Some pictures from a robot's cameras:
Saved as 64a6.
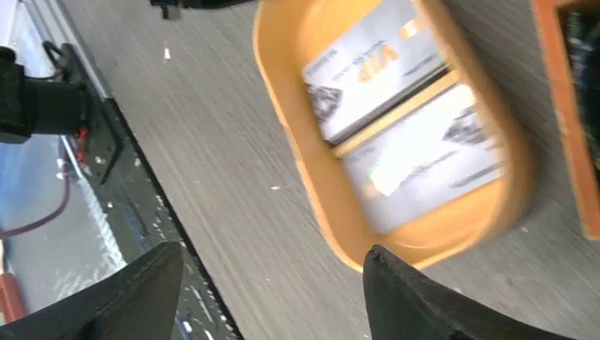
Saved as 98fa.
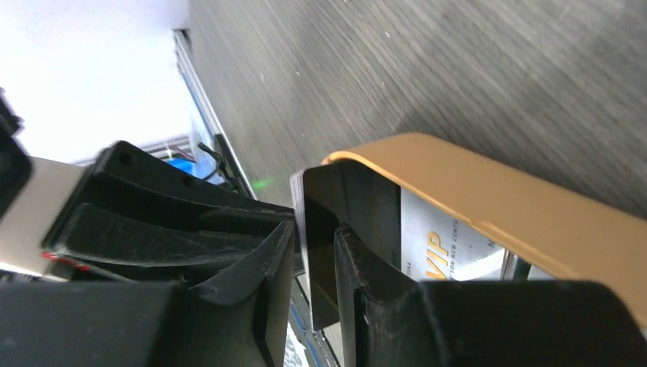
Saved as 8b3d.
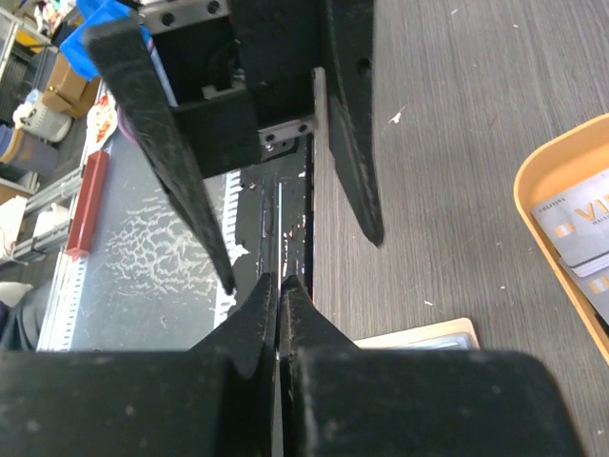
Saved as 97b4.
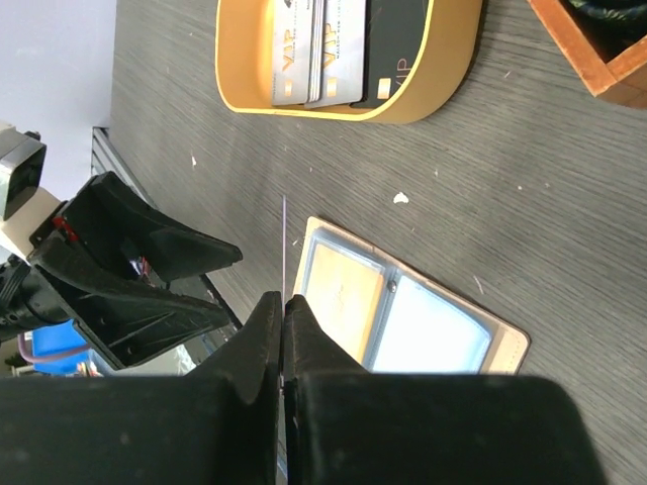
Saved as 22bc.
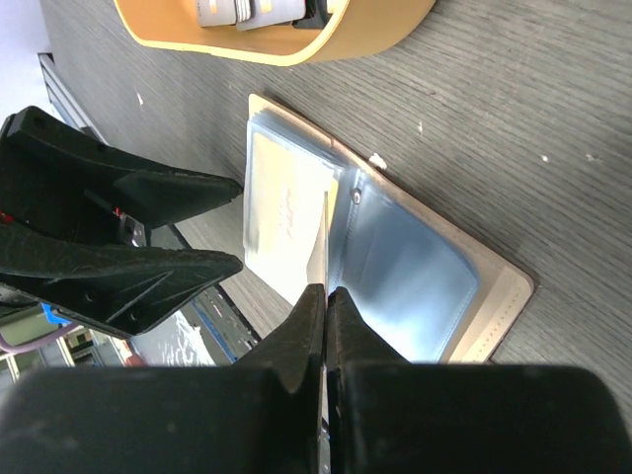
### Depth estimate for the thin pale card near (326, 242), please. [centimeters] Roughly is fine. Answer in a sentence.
From the lens, the thin pale card near (326, 242) is about 20 centimeters away.

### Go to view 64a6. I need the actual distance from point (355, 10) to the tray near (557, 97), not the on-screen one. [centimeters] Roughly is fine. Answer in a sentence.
distance from point (355, 10) to the tray near (557, 97) is roughly 14 centimeters

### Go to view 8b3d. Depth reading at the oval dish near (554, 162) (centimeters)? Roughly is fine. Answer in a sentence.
The oval dish near (554, 162) sits 30 centimeters from the camera.

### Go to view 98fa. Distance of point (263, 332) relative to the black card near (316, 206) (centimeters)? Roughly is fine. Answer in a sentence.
The Euclidean distance from the black card near (316, 206) to point (263, 332) measures 7 centimeters.

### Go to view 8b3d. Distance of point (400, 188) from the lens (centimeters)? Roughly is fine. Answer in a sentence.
Looking through the camera, point (400, 188) is about 40 centimeters away.

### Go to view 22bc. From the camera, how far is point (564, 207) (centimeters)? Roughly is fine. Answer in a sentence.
From the lens, point (564, 207) is about 12 centimeters away.

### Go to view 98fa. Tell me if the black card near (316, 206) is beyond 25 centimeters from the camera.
No.

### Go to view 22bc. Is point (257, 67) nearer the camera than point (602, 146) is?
No.

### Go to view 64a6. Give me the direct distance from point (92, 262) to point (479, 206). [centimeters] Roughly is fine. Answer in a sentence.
Between point (92, 262) and point (479, 206), the distance is 49 centimeters.

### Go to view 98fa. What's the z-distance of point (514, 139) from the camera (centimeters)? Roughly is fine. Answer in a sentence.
Point (514, 139) appears at a camera distance of 11 centimeters.

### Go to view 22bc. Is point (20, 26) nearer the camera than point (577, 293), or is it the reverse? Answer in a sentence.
For point (20, 26) versus point (577, 293), closer to the camera is point (577, 293).

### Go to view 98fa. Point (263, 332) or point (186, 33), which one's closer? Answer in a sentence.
Between point (186, 33) and point (263, 332), the one closer to the camera is point (263, 332).

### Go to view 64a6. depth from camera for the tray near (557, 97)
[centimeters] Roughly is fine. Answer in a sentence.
The image puts the tray near (557, 97) at a depth of 18 centimeters.

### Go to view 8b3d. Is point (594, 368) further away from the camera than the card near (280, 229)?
No.

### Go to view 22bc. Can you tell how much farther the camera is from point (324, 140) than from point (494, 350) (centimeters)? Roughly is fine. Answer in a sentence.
How much farther point (324, 140) is than point (494, 350) from the camera: 4 centimeters.

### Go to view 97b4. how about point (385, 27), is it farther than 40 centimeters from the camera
No.

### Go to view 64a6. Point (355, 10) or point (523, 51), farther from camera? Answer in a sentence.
Looking at point (355, 10) and point (523, 51), the one further back is point (355, 10).

